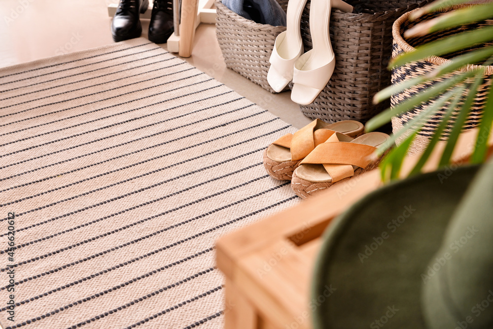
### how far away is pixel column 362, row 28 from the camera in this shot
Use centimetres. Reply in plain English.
Relative to the camera, pixel column 362, row 28 sits at a depth of 142 centimetres.

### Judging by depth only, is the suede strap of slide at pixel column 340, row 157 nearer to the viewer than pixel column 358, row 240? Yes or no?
No.

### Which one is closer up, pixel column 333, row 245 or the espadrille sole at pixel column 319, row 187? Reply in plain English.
Looking at pixel column 333, row 245 and the espadrille sole at pixel column 319, row 187, the camera sits closer to pixel column 333, row 245.

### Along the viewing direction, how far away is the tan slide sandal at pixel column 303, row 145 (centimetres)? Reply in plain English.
The distance from the camera to the tan slide sandal at pixel column 303, row 145 is 139 centimetres.

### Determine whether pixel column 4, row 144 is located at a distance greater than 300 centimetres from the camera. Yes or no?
No.

